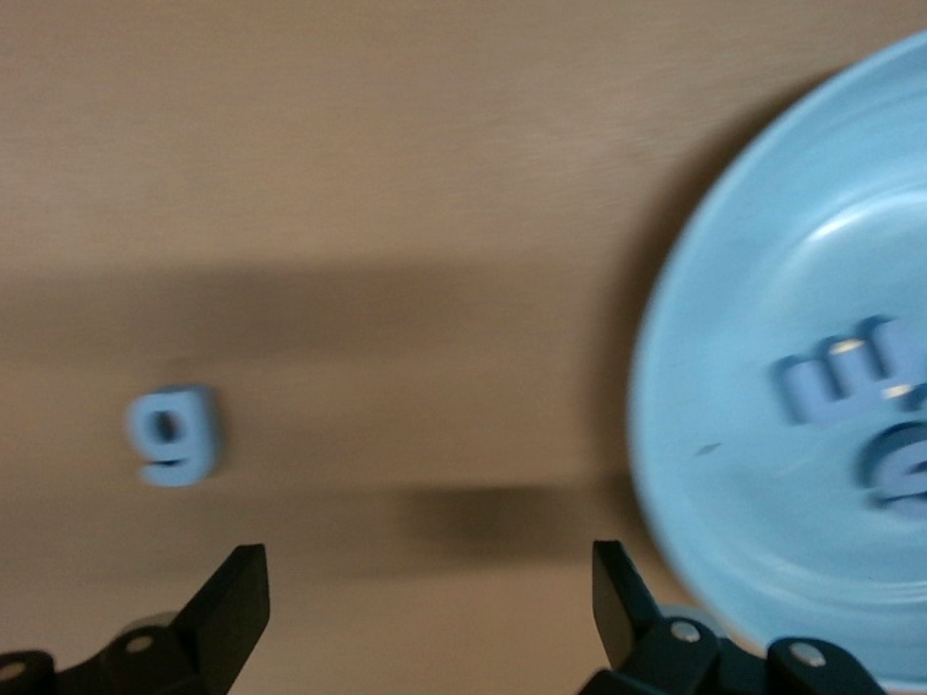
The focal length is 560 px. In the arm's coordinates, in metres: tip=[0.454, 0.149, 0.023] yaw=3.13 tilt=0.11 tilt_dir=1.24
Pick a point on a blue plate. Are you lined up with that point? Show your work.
Blue plate: at (779, 430)
Where the gripper would land: (437, 505)
Offset right in the picture ≈ 0.113 m
Offset up in the picture ≈ 0.027 m
Picture right, in the arm's axes = (cos(yaw), sin(yaw)) = (cos(3.13), sin(3.13)) = (-1.000, 0.012)
Picture up, in the arm's axes = (-sin(yaw), cos(yaw)) = (-0.012, -1.000)
Move = offset right × picture right + offset up × picture up = 0.113 × (-1.000, 0.012) + 0.027 × (-0.012, -1.000) = (-0.113, -0.026) m
Goal = tip + move = (0.454, 0.149) + (-0.113, -0.026) = (0.341, 0.123) m
Distance to move = √((-0.113)² + (-0.026)²) = 0.116 m
Lined up (within 0.02 m)? 0.116 ≥ 0.02, so no
